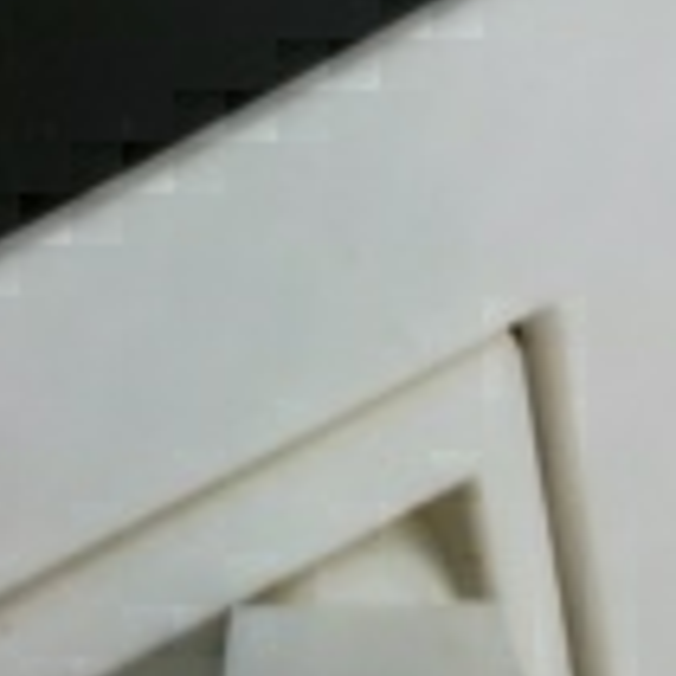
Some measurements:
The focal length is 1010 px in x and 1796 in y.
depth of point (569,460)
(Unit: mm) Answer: 111 mm.
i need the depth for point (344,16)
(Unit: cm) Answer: 13.4 cm.
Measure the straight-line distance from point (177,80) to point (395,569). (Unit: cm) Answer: 4.6 cm.
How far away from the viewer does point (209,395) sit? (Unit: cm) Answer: 10.8 cm.
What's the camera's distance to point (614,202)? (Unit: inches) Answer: 4.3 in.
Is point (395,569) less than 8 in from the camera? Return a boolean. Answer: True
